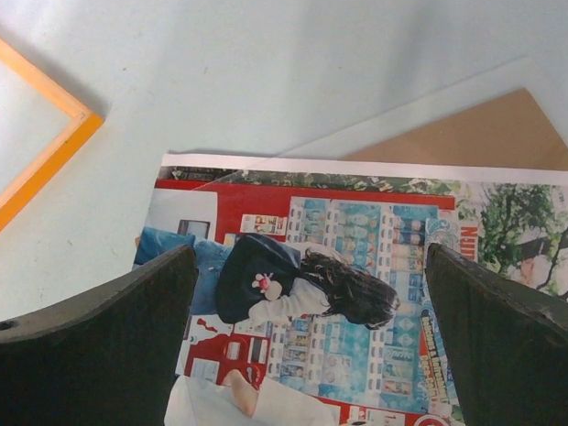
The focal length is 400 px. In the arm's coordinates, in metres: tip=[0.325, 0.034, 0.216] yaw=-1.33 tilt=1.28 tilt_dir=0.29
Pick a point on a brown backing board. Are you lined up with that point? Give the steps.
Brown backing board: at (487, 133)
Spot straight below the gripper: (346, 315)
Offset right in the picture ≈ 0.137 m
Offset up in the picture ≈ 0.162 m
Picture right, in the arm's axes = (cos(yaw), sin(yaw)) = (cos(-1.33), sin(-1.33)) = (0.238, -0.971)
Picture up, in the arm's axes = (-sin(yaw), cos(yaw)) = (0.971, 0.238)
Move = offset right × picture right + offset up × picture up = 0.137 × (0.238, -0.971) + 0.162 × (0.971, 0.238) = (0.190, -0.094) m
Goal = tip + move = (0.325, 0.034) + (0.190, -0.094) = (0.515, -0.060) m
Length of the move = √(0.190² + (-0.094)²) = 0.212 m
Lined up (within 0.02 m)? 0.212 ≥ 0.02, so no
